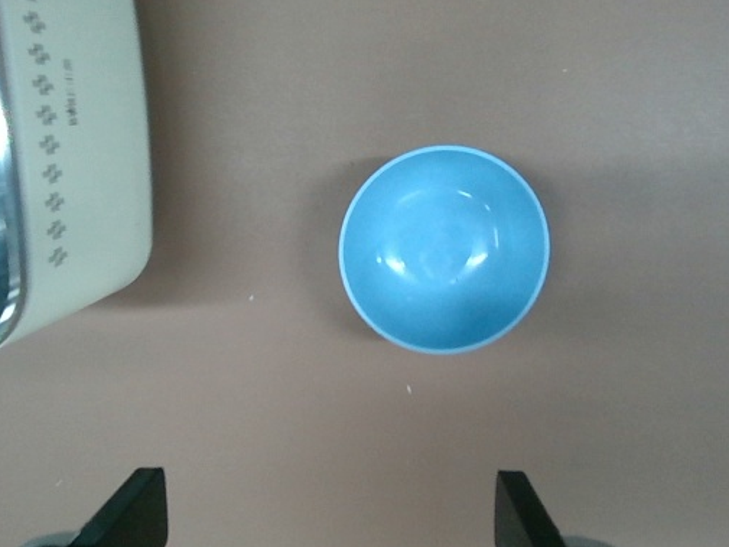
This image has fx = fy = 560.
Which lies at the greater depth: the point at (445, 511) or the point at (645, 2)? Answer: The point at (445, 511).
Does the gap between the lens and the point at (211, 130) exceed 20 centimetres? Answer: Yep.
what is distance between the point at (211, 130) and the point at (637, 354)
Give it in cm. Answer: 35.8 centimetres.
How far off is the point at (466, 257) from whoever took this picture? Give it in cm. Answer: 39.6 centimetres.
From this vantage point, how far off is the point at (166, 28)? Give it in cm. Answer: 38.4 centimetres.
